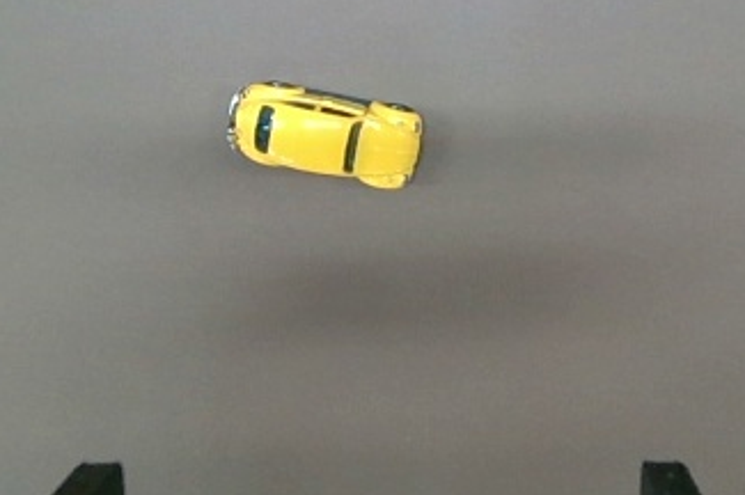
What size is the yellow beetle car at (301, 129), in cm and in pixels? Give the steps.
Actual span ≈ 10.8 cm
Opposite edges: (230, 116), (419, 151)
Span in pixels = √((419 − 230)² + (151 − 116)²) = 192 px
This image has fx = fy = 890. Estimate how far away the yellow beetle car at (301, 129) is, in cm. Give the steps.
Depth = focal length × actual span / span in pixels = 890 × 10.8 / 192 = 50.1 cm
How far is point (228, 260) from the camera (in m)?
0.541
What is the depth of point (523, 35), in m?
0.518
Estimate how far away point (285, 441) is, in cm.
56.5
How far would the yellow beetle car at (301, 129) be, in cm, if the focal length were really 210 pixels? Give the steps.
Depth = focal length × actual span / span in pixels = 210 × 10.8 / 192 = 11.8 cm
